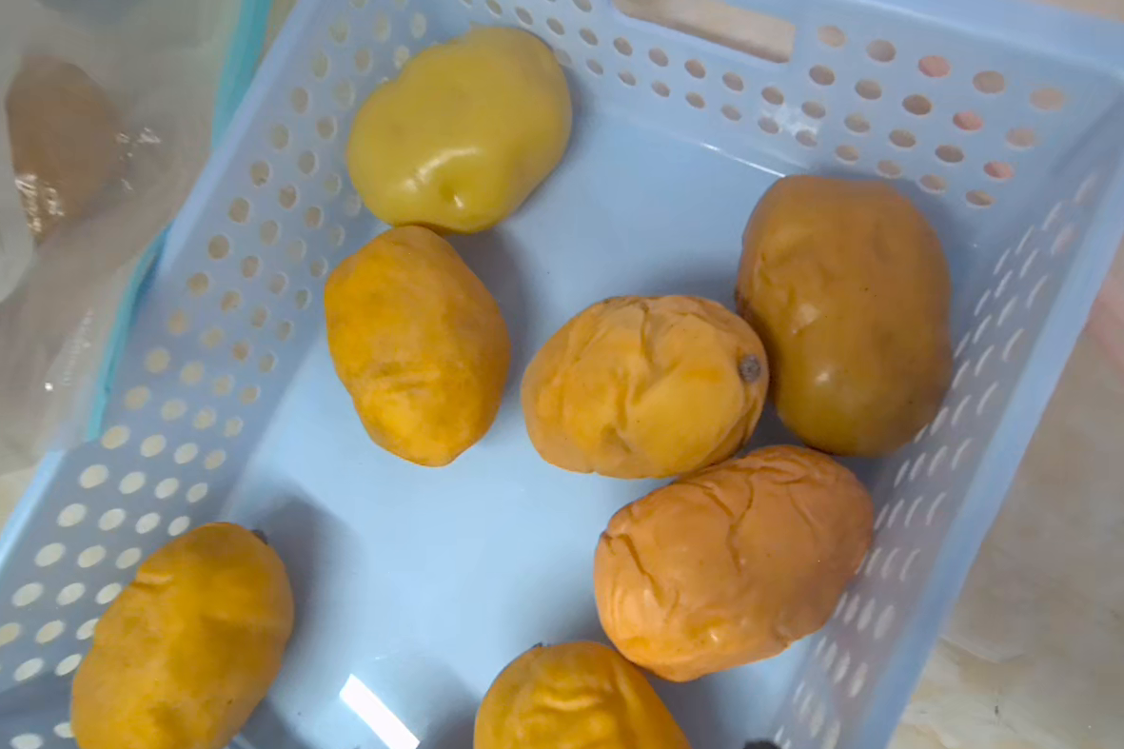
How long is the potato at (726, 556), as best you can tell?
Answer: 8.7 centimetres, roughly.
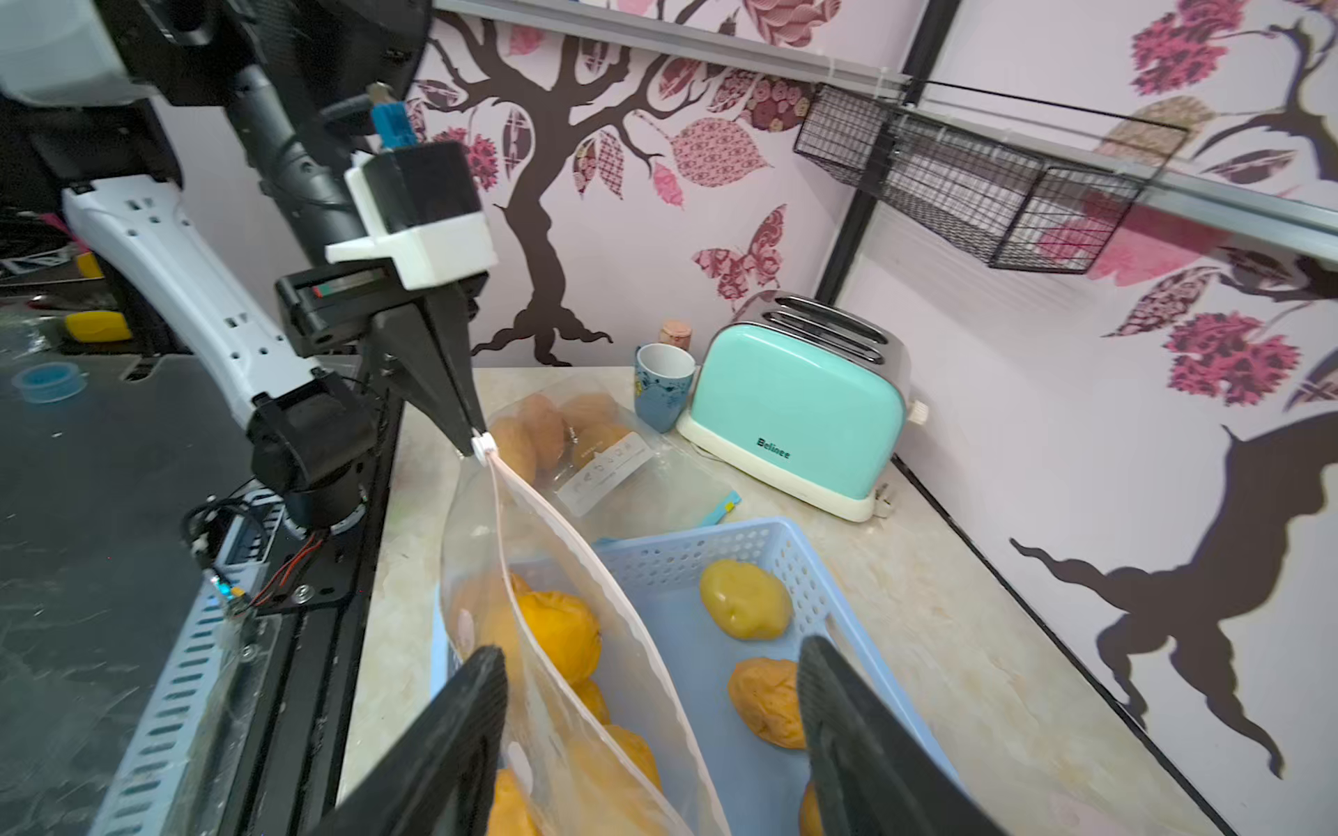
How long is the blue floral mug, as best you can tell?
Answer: 10.8 centimetres, roughly.
